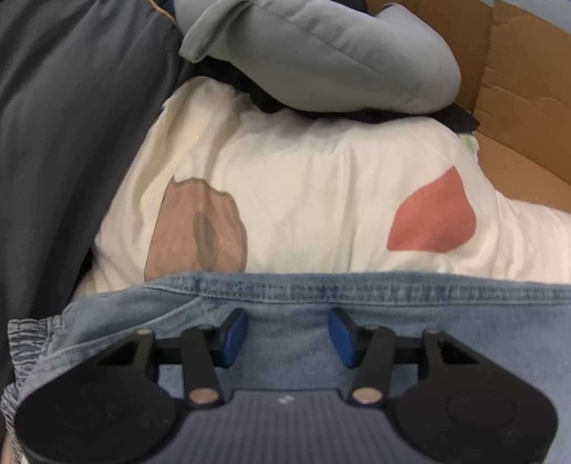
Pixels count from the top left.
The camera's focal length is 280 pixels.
range to the spot at pixel x=336, y=163: 17 centimetres
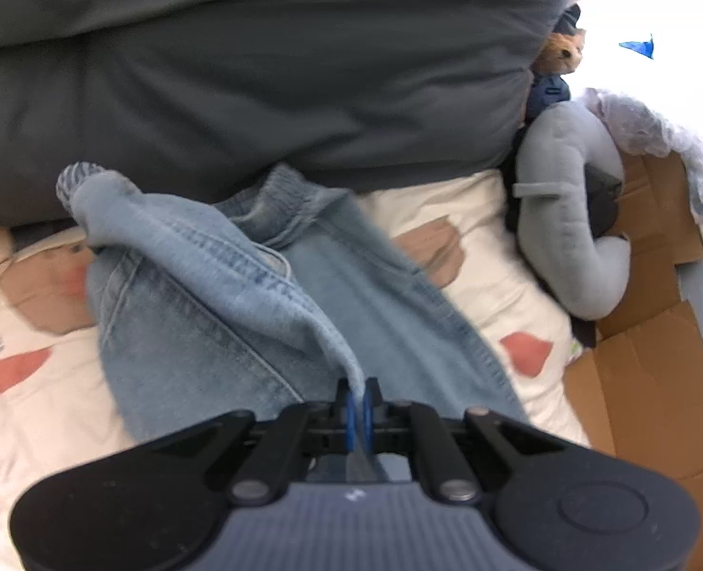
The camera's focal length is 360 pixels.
range to the spot at pixel x=304, y=439: 9 centimetres
